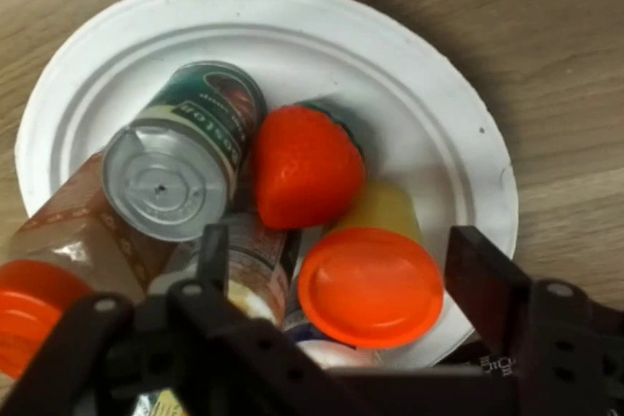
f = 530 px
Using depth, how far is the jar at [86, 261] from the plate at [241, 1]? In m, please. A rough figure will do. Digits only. 0.10
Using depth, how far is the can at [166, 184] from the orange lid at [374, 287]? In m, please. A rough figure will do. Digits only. 0.08
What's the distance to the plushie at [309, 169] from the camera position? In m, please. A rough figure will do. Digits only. 0.18
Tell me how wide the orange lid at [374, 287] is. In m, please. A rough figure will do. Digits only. 0.05
